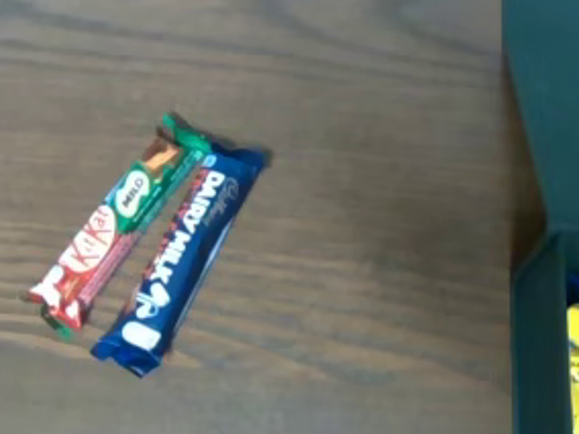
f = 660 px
Quick one: depth of the point at (x=376, y=414) in inches? Digits only. 13.9
How far is the point at (x=78, y=337) from me, looking through this camera in inches? Digits only. 15.1
What is the depth value of the point at (x=327, y=363) in inches? Digits only. 14.4
How far into the scene is the point at (x=492, y=320), counting from the camera in inches? Digits only. 14.4
How much distance separates the camera from the point at (x=367, y=184) in inches? Digits only. 15.9
The point at (x=180, y=263) — depth in inches? Digits only. 14.7
